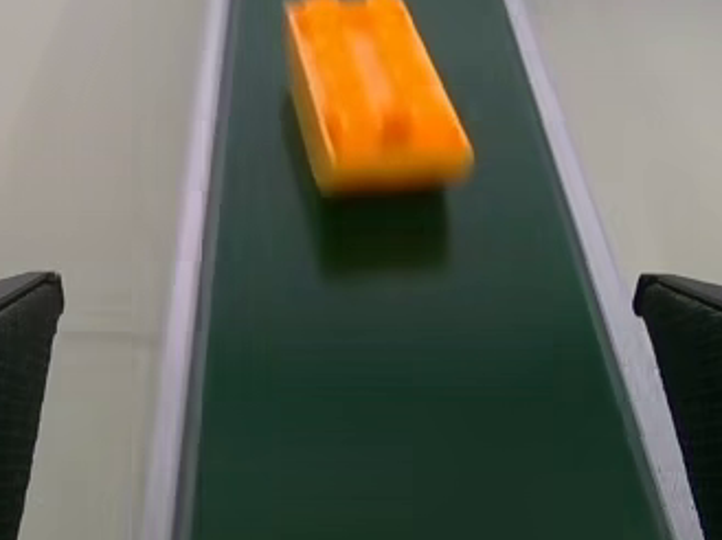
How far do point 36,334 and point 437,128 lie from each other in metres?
0.106

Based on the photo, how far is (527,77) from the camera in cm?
22.1

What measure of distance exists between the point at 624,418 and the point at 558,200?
54mm

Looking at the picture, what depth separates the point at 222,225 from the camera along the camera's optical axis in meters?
0.176

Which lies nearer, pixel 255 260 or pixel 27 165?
pixel 255 260

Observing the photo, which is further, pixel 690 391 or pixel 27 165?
pixel 27 165

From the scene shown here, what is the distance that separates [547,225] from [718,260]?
0.438 feet

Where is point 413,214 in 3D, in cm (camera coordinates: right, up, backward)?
(1.1, 1.2, -18.2)

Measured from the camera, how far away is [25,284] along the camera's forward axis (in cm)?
9.1

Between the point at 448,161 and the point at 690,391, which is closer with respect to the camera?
the point at 690,391

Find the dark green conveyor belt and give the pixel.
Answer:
(424, 426)

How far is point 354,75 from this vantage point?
18.8cm

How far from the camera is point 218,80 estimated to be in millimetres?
210

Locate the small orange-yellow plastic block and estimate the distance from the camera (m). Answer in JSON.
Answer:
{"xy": [376, 93], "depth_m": 0.184}

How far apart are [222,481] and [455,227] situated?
73 millimetres

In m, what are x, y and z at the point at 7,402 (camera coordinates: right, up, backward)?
(-0.034, -0.013, -0.082)

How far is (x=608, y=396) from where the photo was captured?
0.156 meters

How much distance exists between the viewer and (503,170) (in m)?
0.195

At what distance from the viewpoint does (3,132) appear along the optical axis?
0.320 meters
